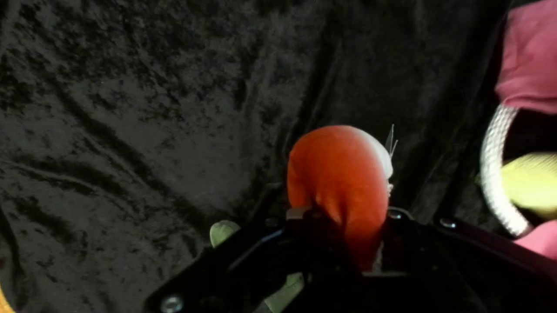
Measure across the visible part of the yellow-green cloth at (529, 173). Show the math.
True span ≈ 4.3 cm
Edges: (529, 154), (529, 210)
Span in the image = 210 - 154 = 56 px
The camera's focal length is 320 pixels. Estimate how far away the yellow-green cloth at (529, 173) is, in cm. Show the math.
Distance = focal length · true span / span in the image = 320 · 4.3 / 56 = 24.6 cm
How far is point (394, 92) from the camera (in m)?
0.247
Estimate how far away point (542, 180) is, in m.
0.233
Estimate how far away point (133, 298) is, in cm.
30.9
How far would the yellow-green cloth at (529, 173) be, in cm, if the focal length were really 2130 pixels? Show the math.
Distance = focal length · true span / span in the image = 2130 · 4.3 / 56 = 163.6 cm
